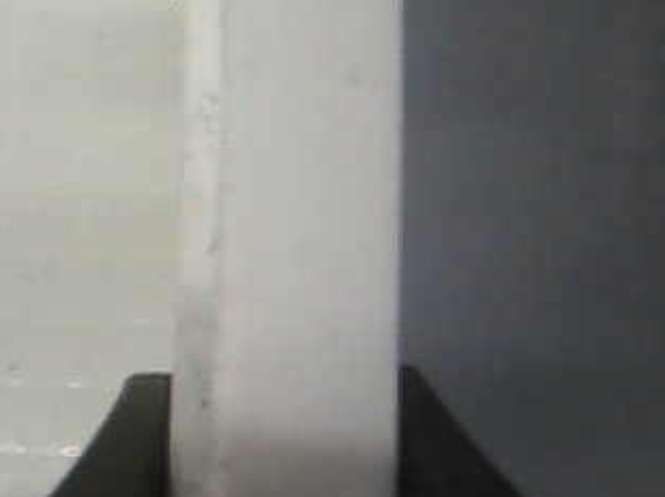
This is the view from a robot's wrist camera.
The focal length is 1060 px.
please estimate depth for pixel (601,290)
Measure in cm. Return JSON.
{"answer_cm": 99.7}
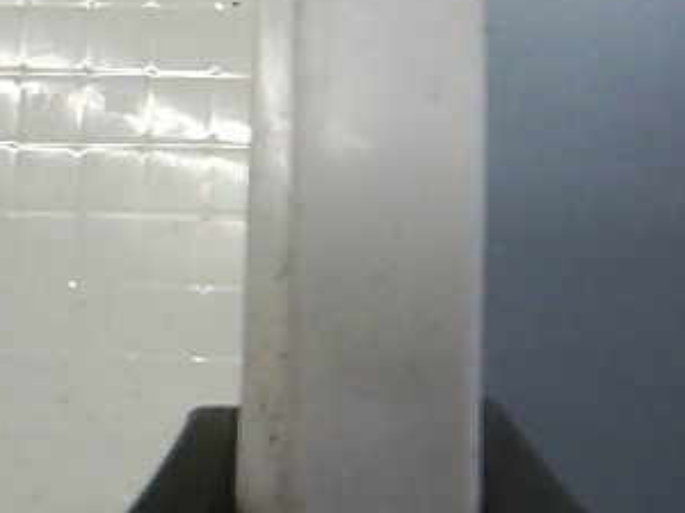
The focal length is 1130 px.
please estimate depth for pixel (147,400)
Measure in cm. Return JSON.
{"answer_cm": 66.4}
